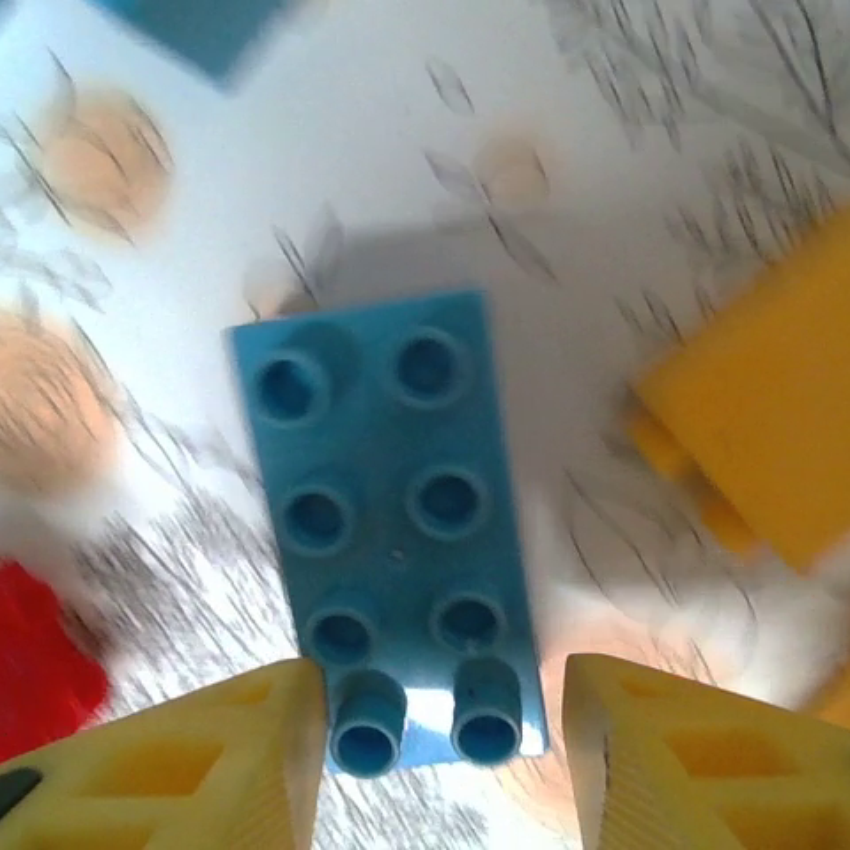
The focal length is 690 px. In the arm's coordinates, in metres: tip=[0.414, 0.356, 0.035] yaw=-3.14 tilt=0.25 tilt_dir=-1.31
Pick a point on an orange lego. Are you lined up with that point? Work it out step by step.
Orange lego: pixel (840, 385)
Spot straight below the gripper: (446, 687)
Offset right in the image ≈ 0.049 m
Offset up in the image ≈ 0.041 m
Image right, in the arm's axes = (cos(yaw), sin(yaw)) = (cos(-3.14), sin(-3.14)) = (-1.000, -0.002)
Image up, in the arm's axes = (-sin(yaw), cos(yaw)) = (0.002, -1.000)
Move = offset right × image right + offset up × image up = 0.049 × (-1.000, -0.002) + 0.041 × (0.002, -1.000) = (-0.049, -0.041) m
New position = tip + move = (0.414, 0.356) + (-0.049, -0.041) = (0.365, 0.315) m
Distance to move = √((-0.049)² + (-0.041)²) = 0.064 m
Lined up (within 0.02 m)? 0.064 ≥ 0.02, so no
